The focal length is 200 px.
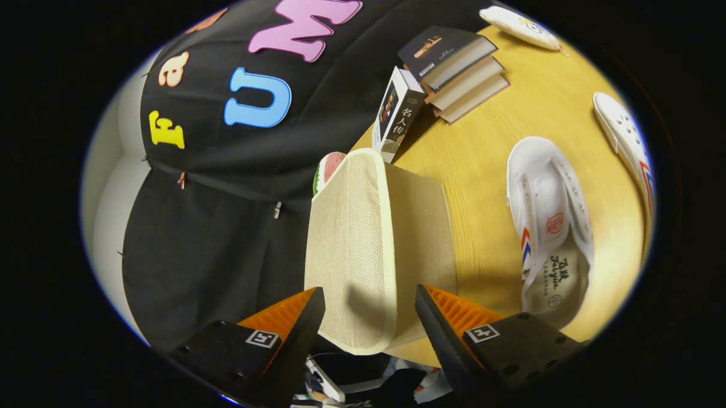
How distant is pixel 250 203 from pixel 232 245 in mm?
299

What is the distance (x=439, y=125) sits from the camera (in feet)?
1.24

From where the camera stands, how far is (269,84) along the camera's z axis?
0.56 m

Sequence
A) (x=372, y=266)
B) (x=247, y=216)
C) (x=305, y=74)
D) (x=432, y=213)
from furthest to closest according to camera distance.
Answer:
(x=247, y=216) → (x=305, y=74) → (x=432, y=213) → (x=372, y=266)

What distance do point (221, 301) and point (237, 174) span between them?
81.7 cm

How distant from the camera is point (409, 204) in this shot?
243mm

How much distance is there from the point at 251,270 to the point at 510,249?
1.10 m

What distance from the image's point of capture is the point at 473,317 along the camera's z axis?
3.15 inches

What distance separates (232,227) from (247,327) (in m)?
1.10

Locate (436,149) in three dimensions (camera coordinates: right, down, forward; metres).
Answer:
(0.151, -0.131, 0.376)

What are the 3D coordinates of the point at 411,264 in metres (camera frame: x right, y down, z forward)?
(0.054, 0.079, 0.208)

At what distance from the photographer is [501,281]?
0.654 ft

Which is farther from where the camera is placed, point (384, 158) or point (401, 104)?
point (384, 158)

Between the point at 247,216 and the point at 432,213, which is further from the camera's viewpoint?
the point at 247,216

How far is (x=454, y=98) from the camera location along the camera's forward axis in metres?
0.28

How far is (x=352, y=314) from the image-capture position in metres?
0.19

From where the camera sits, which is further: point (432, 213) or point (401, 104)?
point (401, 104)

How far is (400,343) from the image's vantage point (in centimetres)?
16.8

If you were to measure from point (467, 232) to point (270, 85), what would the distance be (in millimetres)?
832

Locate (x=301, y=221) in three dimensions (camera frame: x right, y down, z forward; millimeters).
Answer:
(-356, 112, 1103)

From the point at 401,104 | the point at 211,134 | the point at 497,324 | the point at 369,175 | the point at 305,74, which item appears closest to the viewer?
the point at 497,324

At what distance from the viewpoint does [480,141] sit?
28.0cm

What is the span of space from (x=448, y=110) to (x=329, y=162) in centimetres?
42.9
